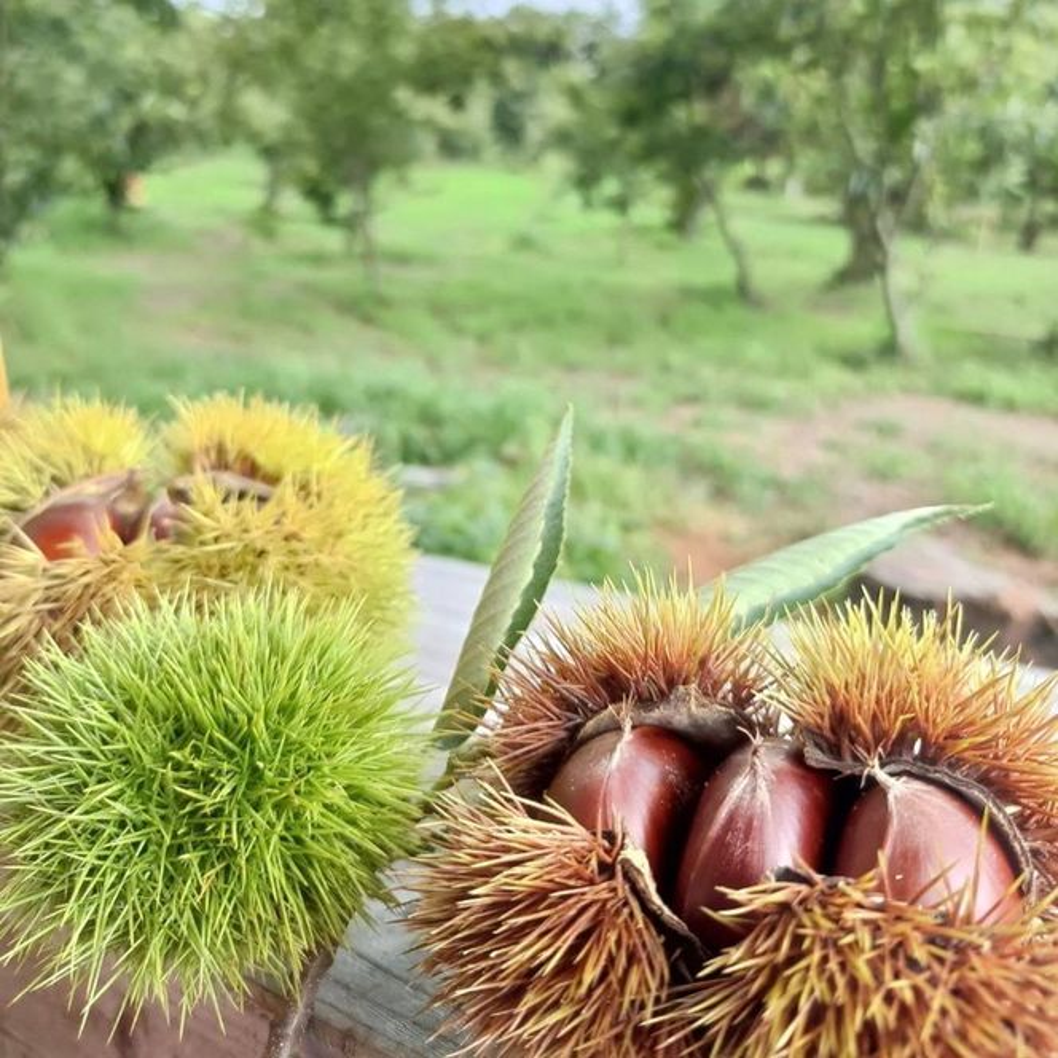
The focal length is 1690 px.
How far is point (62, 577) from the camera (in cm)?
34.9
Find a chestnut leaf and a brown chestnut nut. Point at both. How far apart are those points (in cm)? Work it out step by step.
Chestnut leaf: at (510, 590), depth ≈ 31.0 cm
Brown chestnut nut: at (751, 832), depth ≈ 24.9 cm
Difference in the image plane ≈ 4.9 cm
Depth difference = 31.0 - 24.9 = 6.1 cm
Straight-line distance = sqrt(difference in the image plane^2 + depth difference^2) = sqrt(4.9^2 + 6.1^2) = 7.8 cm
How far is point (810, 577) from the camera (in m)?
0.32
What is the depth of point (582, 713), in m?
0.28
